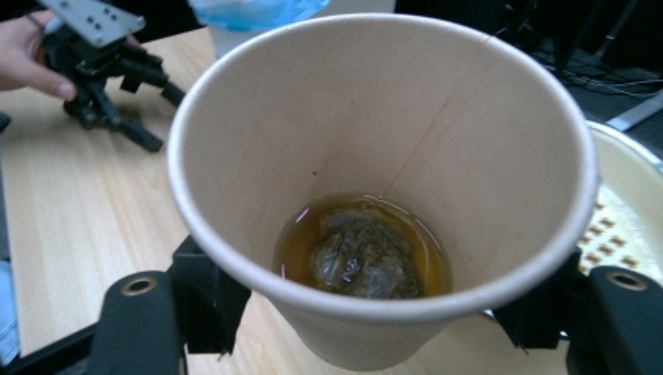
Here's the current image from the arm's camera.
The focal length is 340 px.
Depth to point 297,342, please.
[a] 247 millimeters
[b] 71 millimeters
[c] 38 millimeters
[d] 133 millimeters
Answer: a
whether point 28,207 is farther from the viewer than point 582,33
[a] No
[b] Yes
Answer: a
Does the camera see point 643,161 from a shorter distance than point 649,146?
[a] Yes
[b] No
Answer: a
